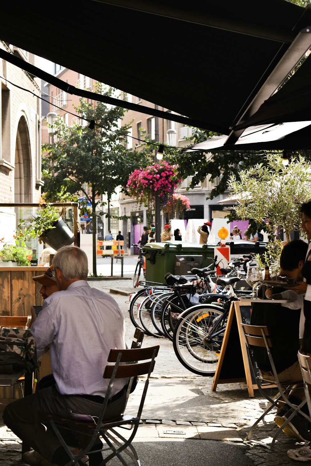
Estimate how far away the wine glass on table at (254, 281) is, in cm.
615.2
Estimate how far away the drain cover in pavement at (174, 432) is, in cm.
488.7
